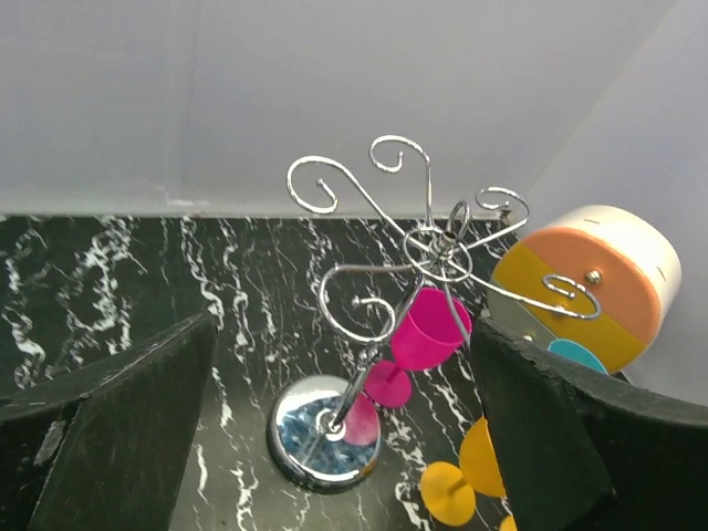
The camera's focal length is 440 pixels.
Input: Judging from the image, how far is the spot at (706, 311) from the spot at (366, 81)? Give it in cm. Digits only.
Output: 67.8
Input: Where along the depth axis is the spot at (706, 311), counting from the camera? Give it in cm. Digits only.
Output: 71.2
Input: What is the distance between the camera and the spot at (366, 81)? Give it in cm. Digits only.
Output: 69.3
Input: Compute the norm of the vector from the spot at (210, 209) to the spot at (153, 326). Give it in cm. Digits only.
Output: 25.8
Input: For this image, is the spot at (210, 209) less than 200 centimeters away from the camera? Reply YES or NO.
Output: YES
